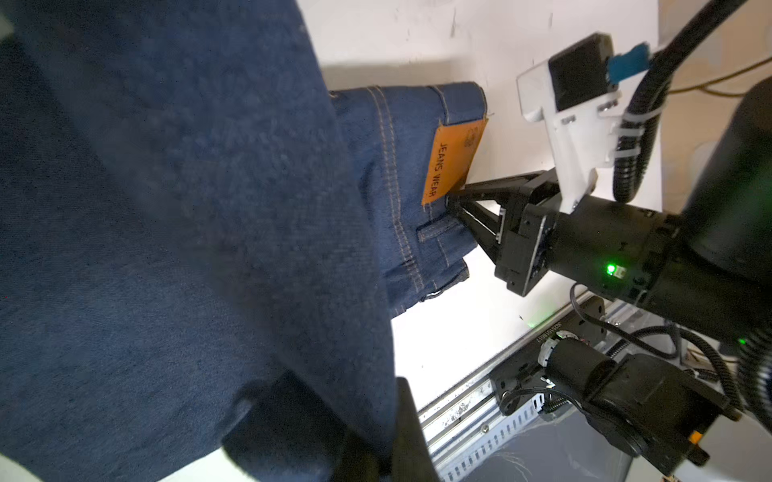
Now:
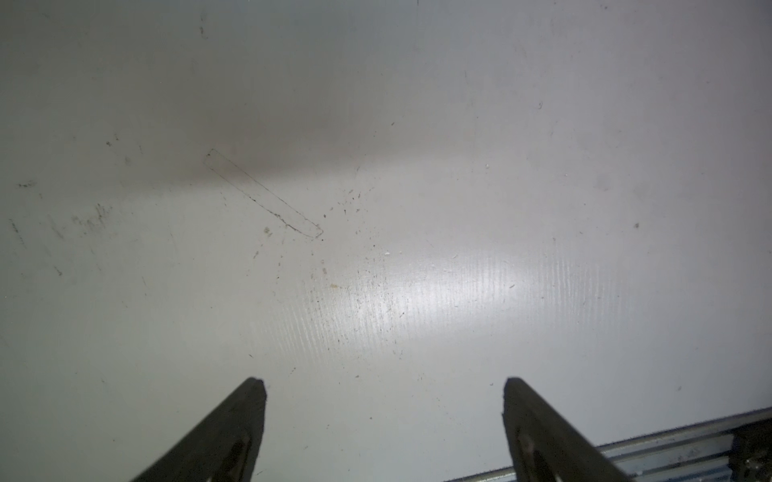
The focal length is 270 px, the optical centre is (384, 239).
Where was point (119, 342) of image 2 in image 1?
out of view
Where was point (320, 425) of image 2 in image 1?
out of view
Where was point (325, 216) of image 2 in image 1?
out of view
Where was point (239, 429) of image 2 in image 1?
on the gripper
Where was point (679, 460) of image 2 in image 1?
[455, 421]
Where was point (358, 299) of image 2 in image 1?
out of view
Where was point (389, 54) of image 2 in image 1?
out of view
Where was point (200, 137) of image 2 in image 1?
out of view
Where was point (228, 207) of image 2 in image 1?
out of view
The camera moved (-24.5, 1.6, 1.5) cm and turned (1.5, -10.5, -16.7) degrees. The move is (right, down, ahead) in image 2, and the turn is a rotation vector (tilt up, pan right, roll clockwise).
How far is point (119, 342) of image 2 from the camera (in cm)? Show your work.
Match in image 1: out of view, so can't triangulate
Estimated depth ≈ 20.5 cm
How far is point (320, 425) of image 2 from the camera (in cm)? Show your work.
Match in image 1: out of view, so can't triangulate
Estimated depth ≈ 24.1 cm
